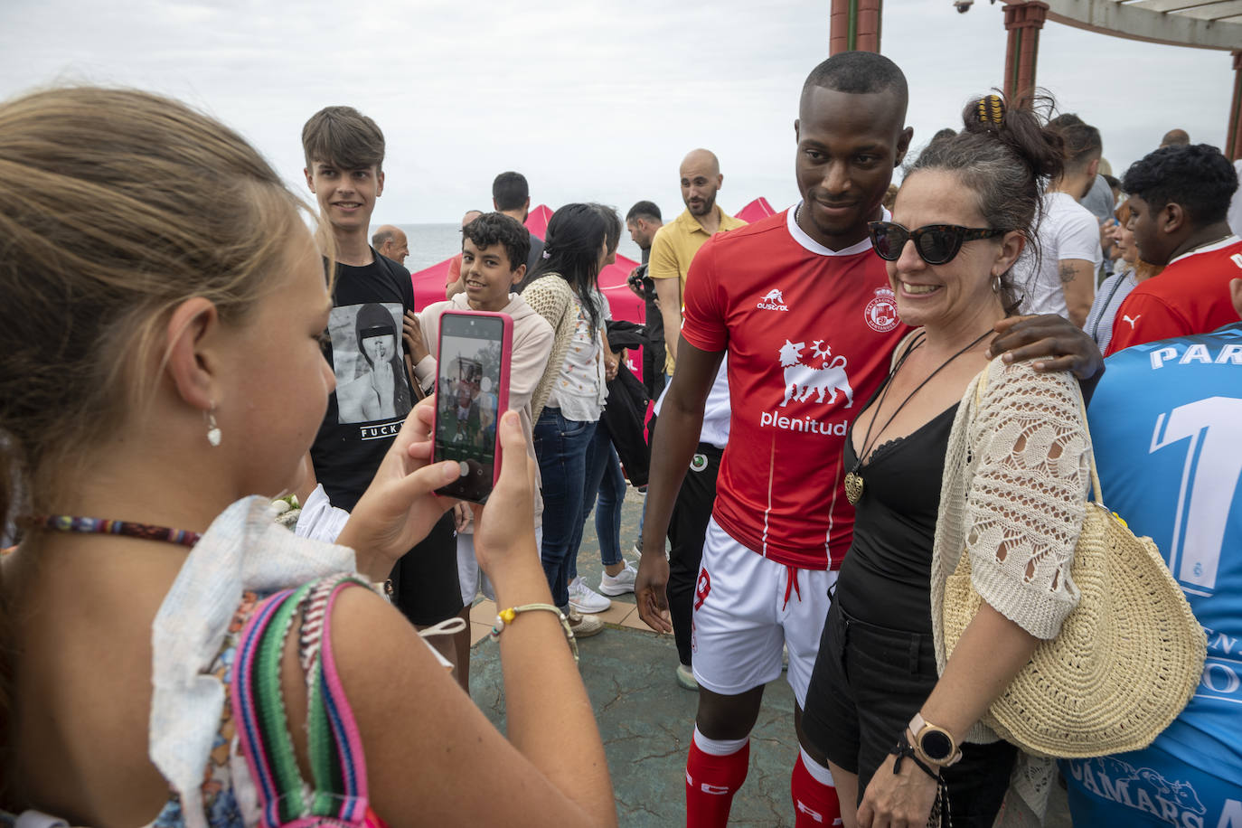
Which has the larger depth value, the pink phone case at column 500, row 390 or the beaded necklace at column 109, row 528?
the pink phone case
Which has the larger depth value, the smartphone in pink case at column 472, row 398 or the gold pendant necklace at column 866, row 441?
the gold pendant necklace
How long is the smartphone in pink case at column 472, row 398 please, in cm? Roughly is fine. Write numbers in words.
sixteen centimetres
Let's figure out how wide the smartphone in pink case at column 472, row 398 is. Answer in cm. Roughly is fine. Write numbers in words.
six centimetres
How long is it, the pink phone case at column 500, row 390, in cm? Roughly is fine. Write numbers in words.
sixteen centimetres
